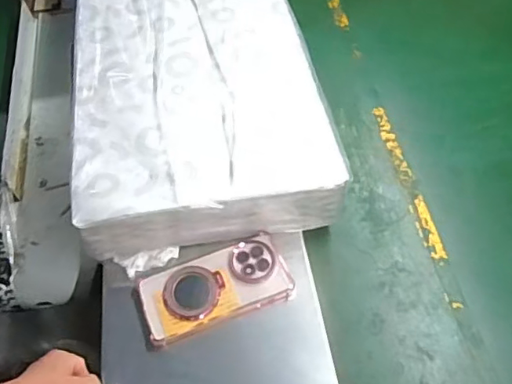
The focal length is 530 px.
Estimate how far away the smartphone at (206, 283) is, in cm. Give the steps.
Edges: (142, 314), (284, 260)
Real span parallel to the image plane ≈ 16.6 cm
Span in the image = sqrt((284 - 142)^2 + (314 - 260)^2) = 152 px
Distance from the camera = focal length * real span / span in the image = 530 * 16.6 / 152 = 57.9 cm
